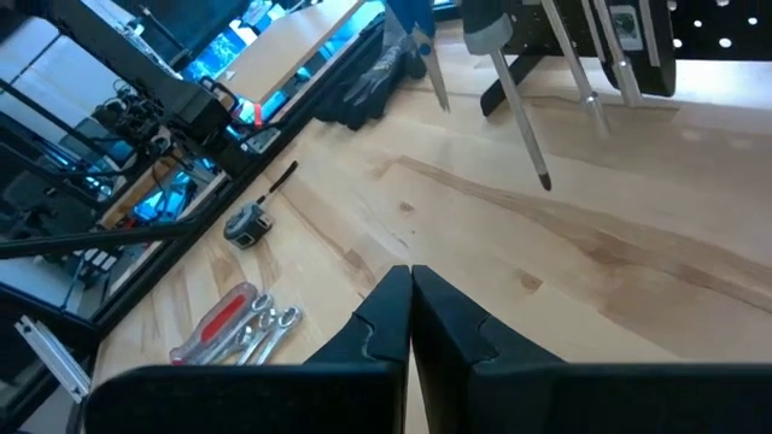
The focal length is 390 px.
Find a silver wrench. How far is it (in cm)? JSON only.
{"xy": [291, 317], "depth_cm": 35.4}
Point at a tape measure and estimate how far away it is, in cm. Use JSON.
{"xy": [250, 223], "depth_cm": 48.9}
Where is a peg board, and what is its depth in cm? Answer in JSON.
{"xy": [712, 24], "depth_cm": 21.6}
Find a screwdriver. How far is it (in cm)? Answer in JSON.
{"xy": [486, 22], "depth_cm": 17.8}
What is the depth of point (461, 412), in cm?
6.1
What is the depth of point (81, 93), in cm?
355.1
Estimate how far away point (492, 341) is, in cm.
6.4
